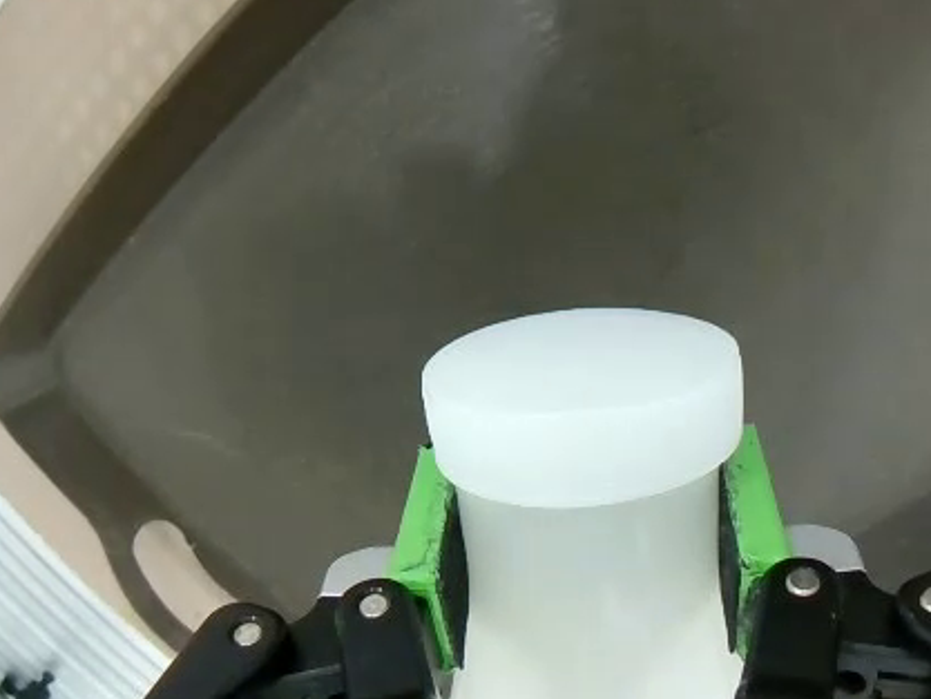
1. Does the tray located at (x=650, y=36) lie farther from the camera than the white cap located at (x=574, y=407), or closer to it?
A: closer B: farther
B
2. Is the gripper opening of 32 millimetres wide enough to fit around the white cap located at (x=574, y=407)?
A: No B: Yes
A
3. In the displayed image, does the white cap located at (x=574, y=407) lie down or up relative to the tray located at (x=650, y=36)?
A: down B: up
A
